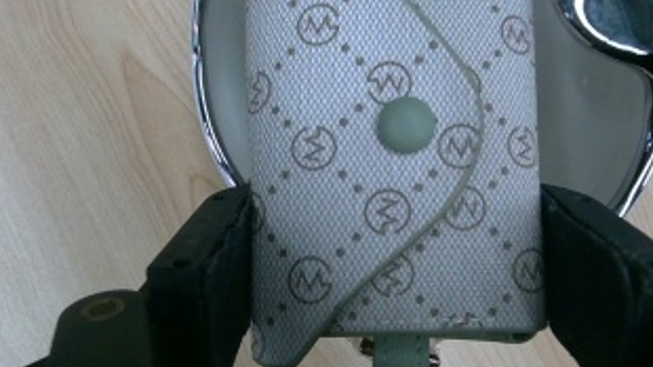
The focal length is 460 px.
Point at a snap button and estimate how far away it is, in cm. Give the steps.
Position in the image: (407, 127)
Endpoints: (378, 125), (434, 125)
Size in the image = 434 - 378 = 56 px
True size: about 1.0 cm
Distance = focal length * true size / size in the image = 460 * 1.0 / 56 = 8.2 cm
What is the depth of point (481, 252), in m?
0.085
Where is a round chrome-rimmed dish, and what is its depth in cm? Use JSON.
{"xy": [209, 131], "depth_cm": 12.7}
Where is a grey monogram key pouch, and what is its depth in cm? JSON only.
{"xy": [390, 91], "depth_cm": 8.5}
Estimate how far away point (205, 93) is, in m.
0.128
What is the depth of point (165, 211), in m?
0.192
